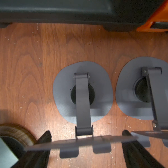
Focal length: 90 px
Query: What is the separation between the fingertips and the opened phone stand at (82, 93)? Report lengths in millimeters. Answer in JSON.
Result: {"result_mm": 42}
